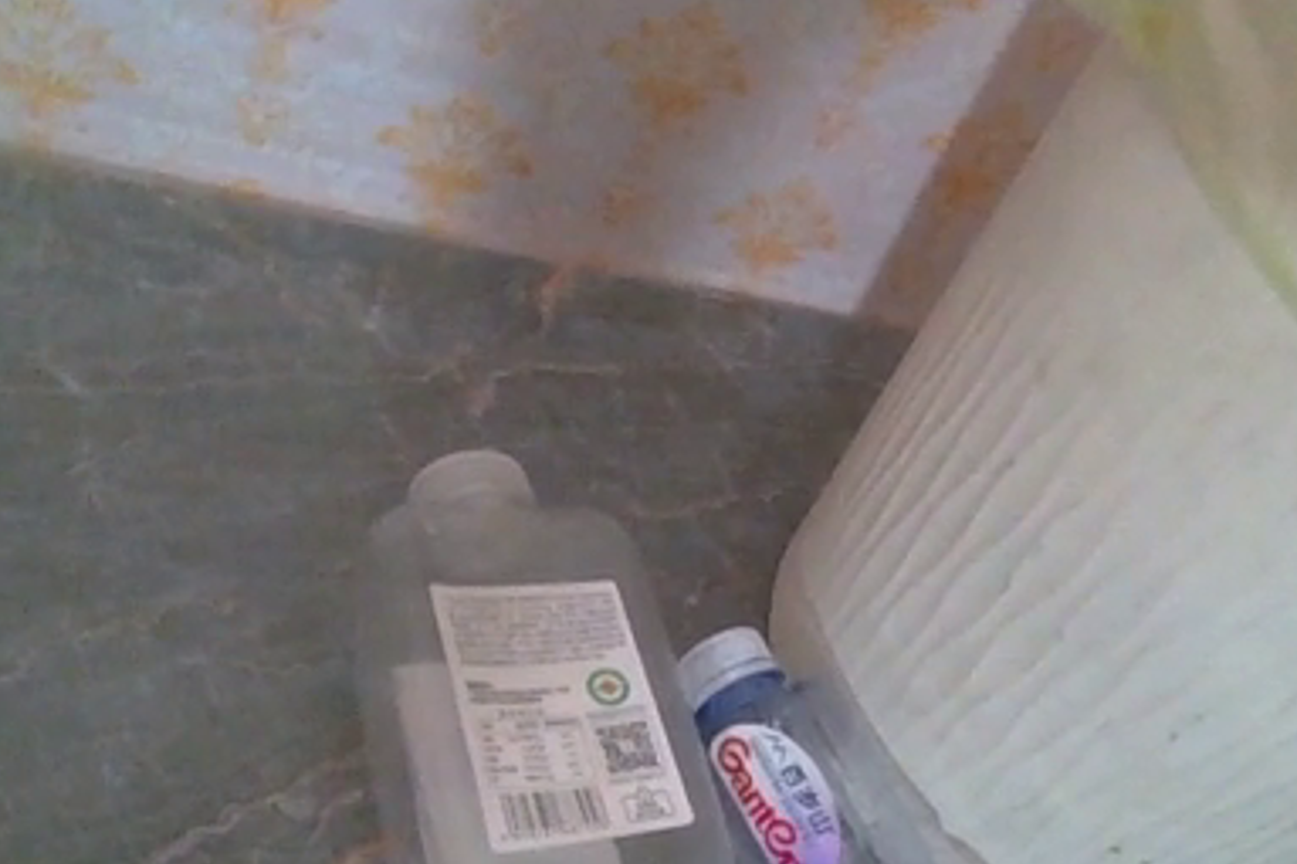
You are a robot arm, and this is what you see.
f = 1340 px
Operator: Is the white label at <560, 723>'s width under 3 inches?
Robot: yes
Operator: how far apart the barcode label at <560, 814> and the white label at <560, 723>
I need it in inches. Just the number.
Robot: 1.1
